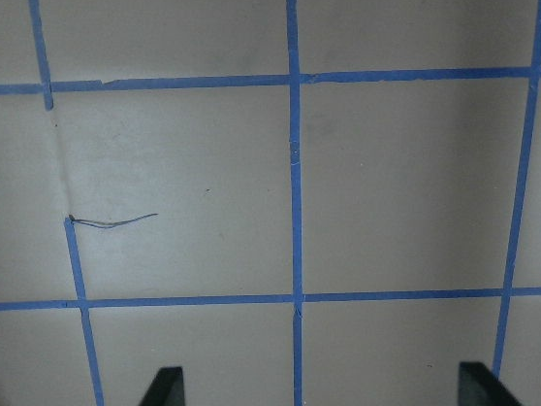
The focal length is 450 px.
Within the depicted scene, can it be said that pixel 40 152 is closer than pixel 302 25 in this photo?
No

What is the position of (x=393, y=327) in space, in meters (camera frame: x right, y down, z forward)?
(0.144, 0.146, 0.523)

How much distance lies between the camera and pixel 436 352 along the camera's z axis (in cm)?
53.0

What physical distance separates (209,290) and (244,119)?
19.7 cm

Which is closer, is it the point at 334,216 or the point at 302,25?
the point at 302,25

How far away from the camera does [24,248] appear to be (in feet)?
1.660

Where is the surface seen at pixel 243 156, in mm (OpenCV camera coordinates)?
(-28, -48, 471)

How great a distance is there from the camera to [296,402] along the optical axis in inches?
21.87

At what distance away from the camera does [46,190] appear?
0.487 meters

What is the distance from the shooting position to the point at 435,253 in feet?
1.626

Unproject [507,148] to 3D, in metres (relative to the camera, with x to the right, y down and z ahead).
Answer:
(0.246, -0.057, 0.461)

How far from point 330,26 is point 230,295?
1.000 ft

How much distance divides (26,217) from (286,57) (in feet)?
1.065

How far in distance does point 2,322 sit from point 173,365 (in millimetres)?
204

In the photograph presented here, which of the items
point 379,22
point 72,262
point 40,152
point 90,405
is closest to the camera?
point 379,22

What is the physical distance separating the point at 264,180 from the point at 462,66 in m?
0.228

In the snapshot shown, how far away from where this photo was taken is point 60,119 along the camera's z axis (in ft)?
1.528

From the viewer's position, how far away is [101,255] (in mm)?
506

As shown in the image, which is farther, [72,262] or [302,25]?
[72,262]

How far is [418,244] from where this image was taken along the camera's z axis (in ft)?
1.617

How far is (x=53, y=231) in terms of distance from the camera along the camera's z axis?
50.0 centimetres

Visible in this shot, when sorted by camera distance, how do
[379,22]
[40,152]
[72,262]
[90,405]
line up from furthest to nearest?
[90,405] > [72,262] > [40,152] > [379,22]

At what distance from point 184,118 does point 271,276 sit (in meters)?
0.195
